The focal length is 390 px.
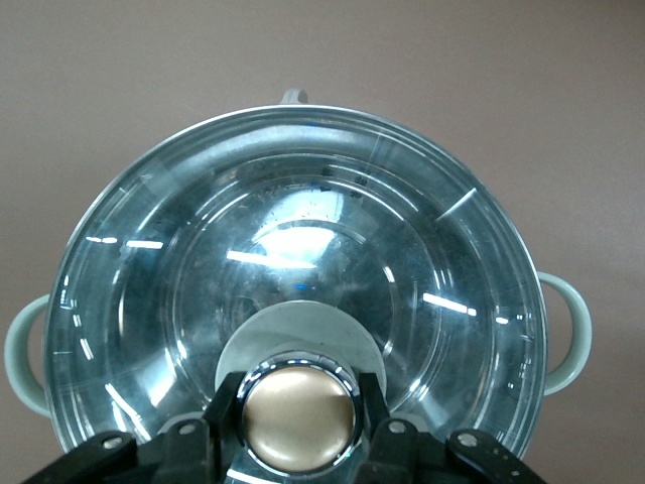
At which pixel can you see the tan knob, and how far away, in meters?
[299, 418], 0.135 meters

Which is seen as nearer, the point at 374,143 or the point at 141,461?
the point at 141,461

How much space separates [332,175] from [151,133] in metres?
0.18

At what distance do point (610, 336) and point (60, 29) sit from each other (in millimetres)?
522

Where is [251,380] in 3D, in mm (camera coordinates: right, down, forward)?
(-26, 47, 138)

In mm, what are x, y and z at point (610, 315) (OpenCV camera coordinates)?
(247, 59, 335)

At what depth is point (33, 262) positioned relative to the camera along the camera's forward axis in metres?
0.32

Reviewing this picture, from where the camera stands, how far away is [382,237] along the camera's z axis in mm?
232

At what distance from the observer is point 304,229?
22.8cm

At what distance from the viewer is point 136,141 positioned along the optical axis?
0.32 metres

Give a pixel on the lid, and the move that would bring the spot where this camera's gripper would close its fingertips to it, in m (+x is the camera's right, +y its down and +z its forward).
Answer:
[301,233], offset (-0.004, -0.070, 0.064)

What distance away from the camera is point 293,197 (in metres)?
0.23

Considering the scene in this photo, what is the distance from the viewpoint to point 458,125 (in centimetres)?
32.1

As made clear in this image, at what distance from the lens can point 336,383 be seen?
0.14 m

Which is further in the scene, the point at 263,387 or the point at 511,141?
the point at 511,141

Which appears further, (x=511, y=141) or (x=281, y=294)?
(x=511, y=141)

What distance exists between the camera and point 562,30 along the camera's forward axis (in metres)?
0.32

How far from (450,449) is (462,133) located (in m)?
0.27

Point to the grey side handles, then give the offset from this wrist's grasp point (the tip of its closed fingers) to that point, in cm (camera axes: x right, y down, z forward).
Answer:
(583, 333), offset (15.3, -1.4, 5.1)

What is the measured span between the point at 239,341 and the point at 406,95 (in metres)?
0.25
